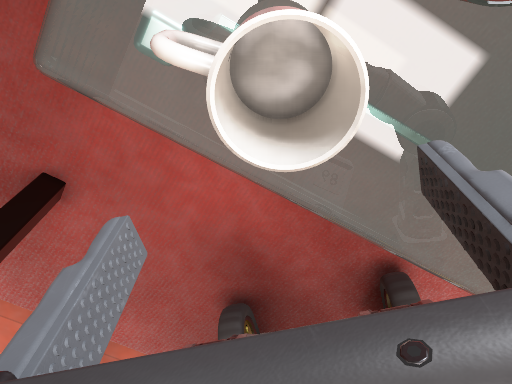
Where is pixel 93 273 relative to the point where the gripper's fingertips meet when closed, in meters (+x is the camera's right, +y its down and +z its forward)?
(-0.057, 0.021, -0.029)

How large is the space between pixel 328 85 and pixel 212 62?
0.346 ft

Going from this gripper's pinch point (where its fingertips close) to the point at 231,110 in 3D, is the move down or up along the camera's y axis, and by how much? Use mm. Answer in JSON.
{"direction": "up", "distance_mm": 53}

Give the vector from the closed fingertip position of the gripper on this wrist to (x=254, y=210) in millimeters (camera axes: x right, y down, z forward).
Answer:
(-9, 34, 668)

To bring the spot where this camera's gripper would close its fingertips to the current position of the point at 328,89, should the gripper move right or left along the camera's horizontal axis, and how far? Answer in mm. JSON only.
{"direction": "right", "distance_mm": 42}

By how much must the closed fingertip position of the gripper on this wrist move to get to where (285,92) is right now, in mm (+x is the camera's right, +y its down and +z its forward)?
(14, -72, 116)

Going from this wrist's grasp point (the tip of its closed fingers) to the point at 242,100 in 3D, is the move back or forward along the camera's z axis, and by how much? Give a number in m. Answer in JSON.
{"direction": "forward", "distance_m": 0.119}

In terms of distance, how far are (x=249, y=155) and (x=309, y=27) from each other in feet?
0.331

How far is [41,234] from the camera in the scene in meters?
0.856

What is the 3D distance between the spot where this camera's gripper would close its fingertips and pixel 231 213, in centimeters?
67.6

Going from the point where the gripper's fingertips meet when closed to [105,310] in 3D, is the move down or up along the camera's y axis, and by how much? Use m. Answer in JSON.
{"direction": "down", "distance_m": 0.033}

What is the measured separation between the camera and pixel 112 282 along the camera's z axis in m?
0.133

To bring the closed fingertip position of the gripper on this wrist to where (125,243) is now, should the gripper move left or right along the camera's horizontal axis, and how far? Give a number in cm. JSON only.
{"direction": "left", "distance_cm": 5.5}

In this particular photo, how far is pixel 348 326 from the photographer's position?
6.2 cm

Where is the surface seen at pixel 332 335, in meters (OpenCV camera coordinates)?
(0.012, 0.022, 0.061)

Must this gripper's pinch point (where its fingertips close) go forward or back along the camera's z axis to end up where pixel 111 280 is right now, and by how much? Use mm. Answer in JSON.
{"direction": "back", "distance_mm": 20}

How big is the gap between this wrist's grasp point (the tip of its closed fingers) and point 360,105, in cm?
7.9

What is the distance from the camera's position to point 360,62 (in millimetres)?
185

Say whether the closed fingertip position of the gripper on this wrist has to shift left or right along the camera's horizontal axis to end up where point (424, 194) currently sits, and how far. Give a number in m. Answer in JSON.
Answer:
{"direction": "right", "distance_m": 0.055}

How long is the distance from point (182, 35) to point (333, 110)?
9.9 cm
